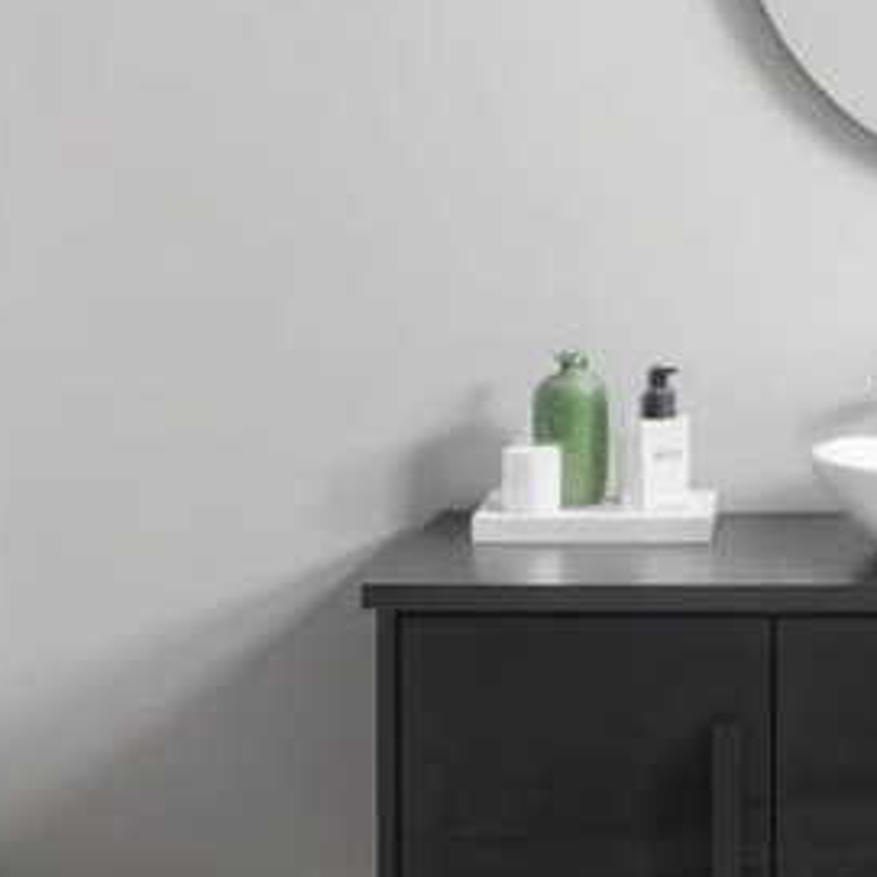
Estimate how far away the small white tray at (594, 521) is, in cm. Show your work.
Opposite edges: (470, 526), (716, 518)
Actual size ≈ 24.3 cm
Size in the image = √((716 - 470)² + (526 - 518)²) = 246 px
Focal length ≈ 3060 px
Distance from the camera = focal length · actual size / size in the image = 3060 · 24.3 / 246 = 302.3 cm
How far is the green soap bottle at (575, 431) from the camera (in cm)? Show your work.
Opposite edges: (571, 352), (570, 510)
Actual size ≈ 15.9 cm
Size in the image = √((571 - 570)² + (510 - 352)²) = 158 px
Distance from the camera = focal length · actual size / size in the image = 3060 · 15.9 / 158 = 307.9 cm
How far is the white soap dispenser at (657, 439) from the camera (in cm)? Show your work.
Opposite edges: (661, 364), (660, 514)
Actual size ≈ 14.9 cm
Size in the image = √((661 - 660)² + (514 - 364)²) = 150 px
Distance from the camera = focal length · actual size / size in the image = 3060 · 14.9 / 150 = 304.0 cm
